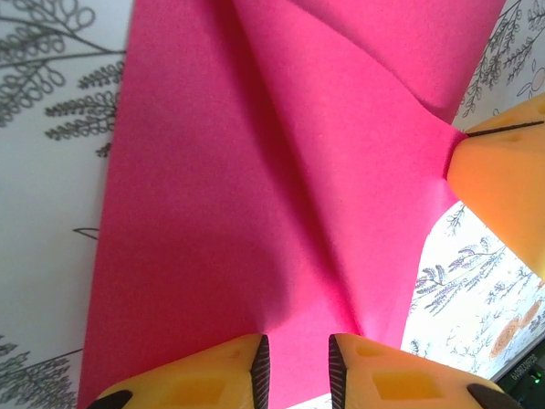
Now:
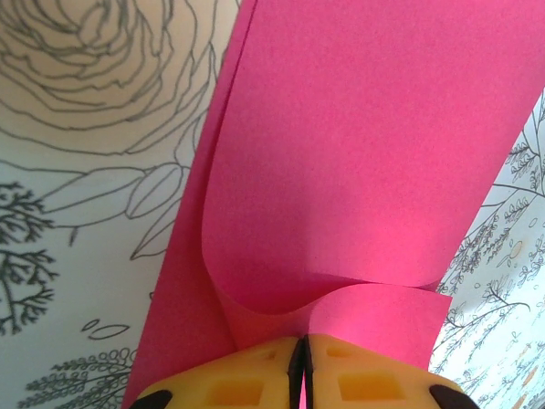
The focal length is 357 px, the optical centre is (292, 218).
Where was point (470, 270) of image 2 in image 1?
[489, 85]
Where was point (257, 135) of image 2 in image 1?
out of view
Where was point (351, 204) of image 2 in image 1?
out of view
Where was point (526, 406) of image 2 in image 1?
[540, 317]
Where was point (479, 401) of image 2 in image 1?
[496, 288]
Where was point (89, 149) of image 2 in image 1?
out of view
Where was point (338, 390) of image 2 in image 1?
on the gripper
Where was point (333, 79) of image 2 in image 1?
out of view
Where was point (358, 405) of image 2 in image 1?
on the gripper
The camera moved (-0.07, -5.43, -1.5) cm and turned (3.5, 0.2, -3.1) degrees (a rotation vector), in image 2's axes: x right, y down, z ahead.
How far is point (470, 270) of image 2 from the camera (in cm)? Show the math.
In image 1: (489, 85)
Lens distortion: small
Without the rotation = (489, 85) rotated by (-3.5, -0.2, 3.1) degrees = (490, 120)
Disparity in y = 120 - 270 = -150 px
Pixels from centre = 120 - 218 = -98 px
Depth = (focal length * move down - pixels from centre * move ahead) / disparity = (357 * (-5.43) - (-98) * (-1.5)) / (-150) = (-1938.51 - 147) / (-150) = -2085.51 / (-150) = 13.9 cm
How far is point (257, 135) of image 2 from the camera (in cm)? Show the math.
In image 1: out of view, so can't triangulate
Depth by eye ~ 6.3 cm
